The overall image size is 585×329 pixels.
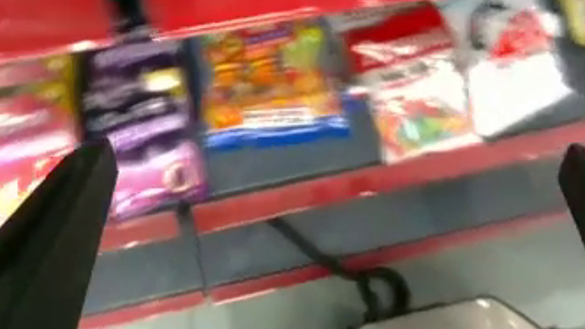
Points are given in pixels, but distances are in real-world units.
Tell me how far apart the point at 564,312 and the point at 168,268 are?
2.811ft

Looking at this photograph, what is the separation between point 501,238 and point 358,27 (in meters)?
0.738

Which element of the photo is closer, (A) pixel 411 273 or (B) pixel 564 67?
(B) pixel 564 67

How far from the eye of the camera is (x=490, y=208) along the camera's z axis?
1119 mm

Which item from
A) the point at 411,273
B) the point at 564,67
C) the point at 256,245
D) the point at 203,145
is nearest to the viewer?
the point at 203,145

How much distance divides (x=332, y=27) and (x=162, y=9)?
18.10 inches

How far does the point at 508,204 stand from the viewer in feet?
3.694

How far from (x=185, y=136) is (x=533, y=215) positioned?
78.2 cm

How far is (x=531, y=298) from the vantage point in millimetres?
1237

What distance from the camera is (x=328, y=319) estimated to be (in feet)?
3.655

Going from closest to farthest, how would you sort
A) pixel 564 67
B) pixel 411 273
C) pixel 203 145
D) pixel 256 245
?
pixel 203 145 < pixel 564 67 < pixel 256 245 < pixel 411 273

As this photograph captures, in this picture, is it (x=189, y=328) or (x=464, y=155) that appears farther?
(x=189, y=328)

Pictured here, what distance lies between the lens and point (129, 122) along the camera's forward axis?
0.640 metres

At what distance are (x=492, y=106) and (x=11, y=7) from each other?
1.906 feet

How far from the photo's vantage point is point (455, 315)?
0.996 metres

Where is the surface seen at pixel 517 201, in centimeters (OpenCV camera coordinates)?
(44.2, 7.4, 113.1)

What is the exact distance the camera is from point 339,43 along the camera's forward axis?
0.689m

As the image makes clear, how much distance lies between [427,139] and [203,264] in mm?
504

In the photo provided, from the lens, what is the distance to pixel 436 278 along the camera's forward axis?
1.204m

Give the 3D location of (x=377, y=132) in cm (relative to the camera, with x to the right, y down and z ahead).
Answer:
(10.0, -3.6, 68.3)

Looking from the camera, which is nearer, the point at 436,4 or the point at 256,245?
the point at 436,4

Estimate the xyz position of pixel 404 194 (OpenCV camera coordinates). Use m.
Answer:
(0.213, 0.059, 1.099)

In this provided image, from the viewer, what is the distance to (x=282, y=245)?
104.3 cm
